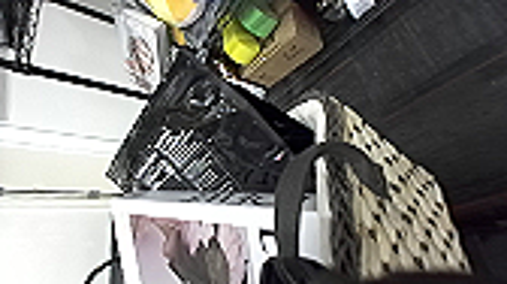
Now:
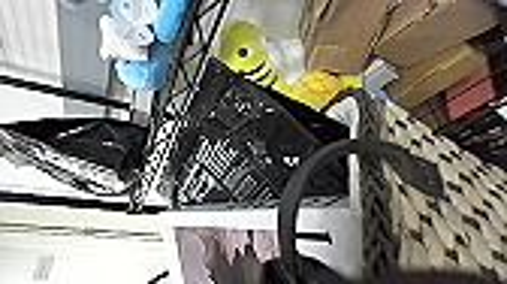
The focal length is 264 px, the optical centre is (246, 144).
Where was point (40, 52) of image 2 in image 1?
out of view
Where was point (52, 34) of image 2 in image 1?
out of view
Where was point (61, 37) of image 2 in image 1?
out of view
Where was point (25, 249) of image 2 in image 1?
out of view
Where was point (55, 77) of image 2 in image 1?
out of view
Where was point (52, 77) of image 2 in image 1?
out of view
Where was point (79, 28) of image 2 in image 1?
out of view
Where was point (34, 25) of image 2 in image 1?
out of view
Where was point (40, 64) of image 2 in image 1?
out of view
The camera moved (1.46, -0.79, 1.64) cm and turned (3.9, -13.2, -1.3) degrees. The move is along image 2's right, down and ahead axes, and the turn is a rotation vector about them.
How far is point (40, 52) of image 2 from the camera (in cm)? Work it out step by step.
Match in image 1: out of view, so can't triangulate
Depth by eye: about 67.8 cm
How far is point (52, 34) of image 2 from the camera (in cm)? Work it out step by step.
Match in image 1: out of view, so can't triangulate
Depth by eye: about 63.6 cm
